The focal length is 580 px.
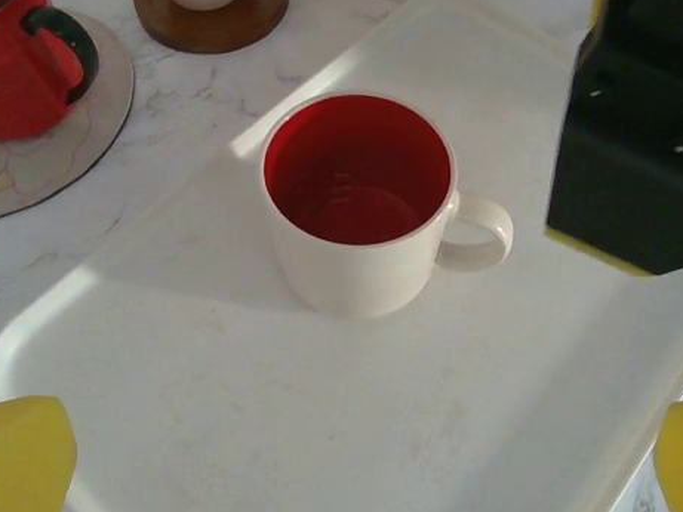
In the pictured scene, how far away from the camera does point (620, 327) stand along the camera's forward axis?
29.2cm

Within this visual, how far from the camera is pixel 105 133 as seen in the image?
361 mm

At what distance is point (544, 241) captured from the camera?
31.7 centimetres

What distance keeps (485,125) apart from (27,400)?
12.47 inches

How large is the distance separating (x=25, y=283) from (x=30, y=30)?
0.13 m

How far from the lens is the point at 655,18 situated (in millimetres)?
119

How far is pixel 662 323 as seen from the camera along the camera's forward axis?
0.29m

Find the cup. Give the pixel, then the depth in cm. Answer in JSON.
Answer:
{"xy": [357, 201], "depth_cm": 32.2}

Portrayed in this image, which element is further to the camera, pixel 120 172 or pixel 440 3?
pixel 440 3

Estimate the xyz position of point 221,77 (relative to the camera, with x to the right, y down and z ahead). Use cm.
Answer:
(-7.9, -11.8, 38.3)

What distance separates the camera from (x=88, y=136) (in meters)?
0.36

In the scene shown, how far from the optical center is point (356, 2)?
414 millimetres

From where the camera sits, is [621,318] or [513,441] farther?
[621,318]

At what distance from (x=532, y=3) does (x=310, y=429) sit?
33.3 cm

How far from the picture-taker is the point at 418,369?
286 mm

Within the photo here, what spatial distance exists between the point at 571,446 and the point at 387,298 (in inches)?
4.31

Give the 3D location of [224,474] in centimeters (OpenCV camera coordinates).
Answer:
(-5.3, 10.0, 26.6)

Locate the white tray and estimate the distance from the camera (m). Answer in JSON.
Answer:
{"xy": [332, 477], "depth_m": 0.264}

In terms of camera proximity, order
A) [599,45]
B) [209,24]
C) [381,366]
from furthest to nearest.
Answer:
[209,24] > [381,366] > [599,45]
